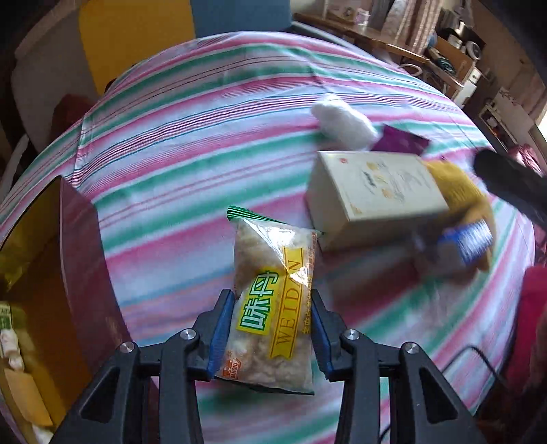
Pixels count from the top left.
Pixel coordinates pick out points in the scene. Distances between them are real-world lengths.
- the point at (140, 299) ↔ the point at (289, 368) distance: 114 millimetres
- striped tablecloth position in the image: (191, 143)
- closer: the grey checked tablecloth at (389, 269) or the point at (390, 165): Not found
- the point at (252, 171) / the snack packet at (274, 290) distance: 116 millimetres
